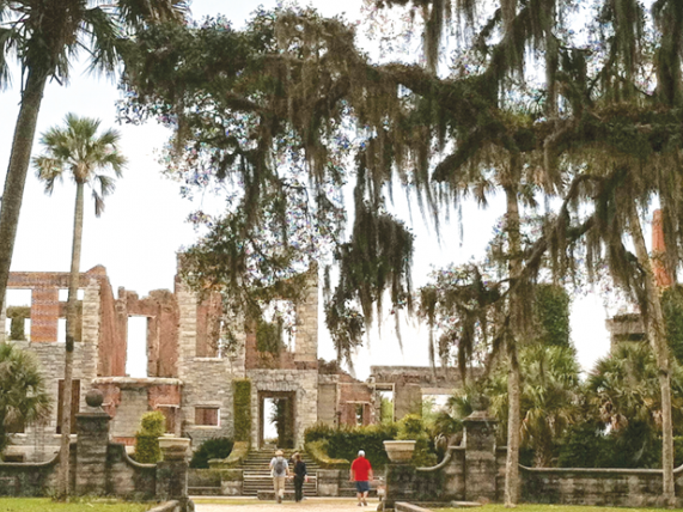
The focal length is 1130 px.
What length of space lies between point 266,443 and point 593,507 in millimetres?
23861

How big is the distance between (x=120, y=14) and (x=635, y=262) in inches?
240

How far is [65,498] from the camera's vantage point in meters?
19.4

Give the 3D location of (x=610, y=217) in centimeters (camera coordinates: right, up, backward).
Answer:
(250, 36, -1057)

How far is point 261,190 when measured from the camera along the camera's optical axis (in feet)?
35.5

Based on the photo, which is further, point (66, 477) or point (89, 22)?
point (66, 477)

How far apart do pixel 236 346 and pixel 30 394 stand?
52.7ft

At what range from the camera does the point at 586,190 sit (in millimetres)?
11250

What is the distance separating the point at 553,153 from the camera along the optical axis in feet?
31.4

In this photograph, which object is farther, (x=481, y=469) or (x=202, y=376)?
(x=202, y=376)

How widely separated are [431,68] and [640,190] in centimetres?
225

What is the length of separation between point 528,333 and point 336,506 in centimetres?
1234

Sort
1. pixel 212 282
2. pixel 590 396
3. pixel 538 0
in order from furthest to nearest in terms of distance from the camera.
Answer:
1. pixel 590 396
2. pixel 212 282
3. pixel 538 0

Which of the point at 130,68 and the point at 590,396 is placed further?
the point at 590,396

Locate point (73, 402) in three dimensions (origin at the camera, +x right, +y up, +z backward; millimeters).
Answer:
(-8971, -4907, -37370)

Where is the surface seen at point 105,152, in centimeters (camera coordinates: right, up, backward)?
(-480, 211, -2278)

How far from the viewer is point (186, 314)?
3634 cm

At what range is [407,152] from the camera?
34.1ft

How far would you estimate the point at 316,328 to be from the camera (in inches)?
1453

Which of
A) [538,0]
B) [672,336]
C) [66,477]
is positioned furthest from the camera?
[672,336]

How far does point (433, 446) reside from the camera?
31155 millimetres

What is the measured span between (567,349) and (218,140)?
17690 millimetres

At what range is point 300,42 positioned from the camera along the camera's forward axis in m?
10.2
